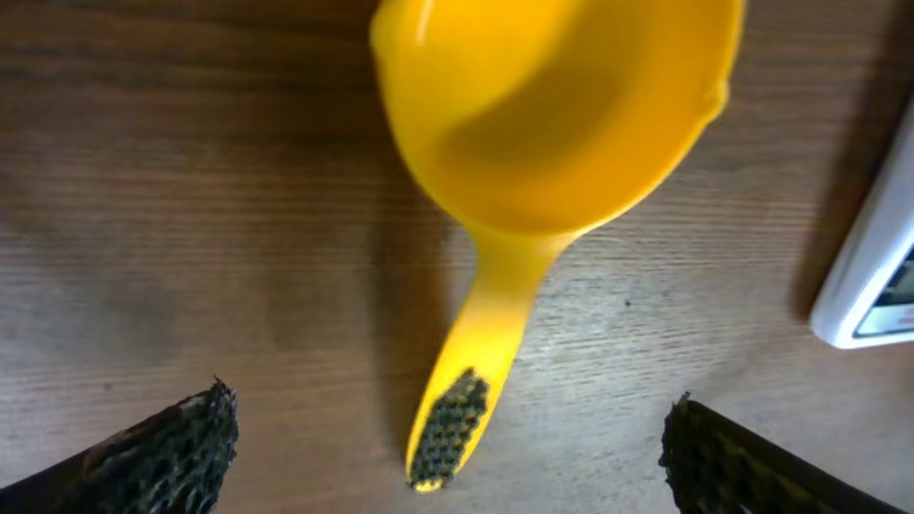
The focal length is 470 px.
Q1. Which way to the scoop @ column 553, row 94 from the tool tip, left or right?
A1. Right.

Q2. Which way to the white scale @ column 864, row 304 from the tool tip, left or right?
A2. Right.

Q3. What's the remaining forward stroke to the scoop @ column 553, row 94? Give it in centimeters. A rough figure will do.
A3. 4 centimeters.

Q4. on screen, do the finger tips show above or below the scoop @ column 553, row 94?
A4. Below.

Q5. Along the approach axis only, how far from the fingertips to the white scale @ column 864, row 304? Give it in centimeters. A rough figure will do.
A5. 7 centimeters.

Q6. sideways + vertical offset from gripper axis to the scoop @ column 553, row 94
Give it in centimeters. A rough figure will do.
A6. Right: 2 centimeters and up: 6 centimeters.

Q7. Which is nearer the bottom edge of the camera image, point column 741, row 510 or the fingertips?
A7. Point column 741, row 510.

